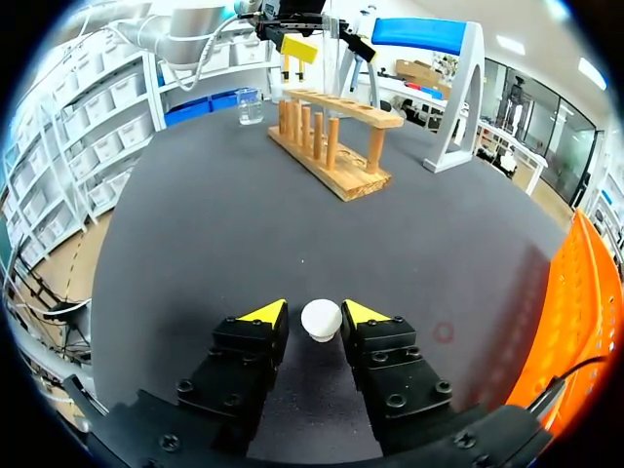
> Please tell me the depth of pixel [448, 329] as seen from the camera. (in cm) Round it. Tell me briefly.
It's about 11 cm away.
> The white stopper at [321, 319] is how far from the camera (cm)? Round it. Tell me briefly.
About 10 cm.
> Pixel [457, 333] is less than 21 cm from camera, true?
Yes.
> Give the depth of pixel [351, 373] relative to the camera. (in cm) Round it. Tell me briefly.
Depth: 10 cm.
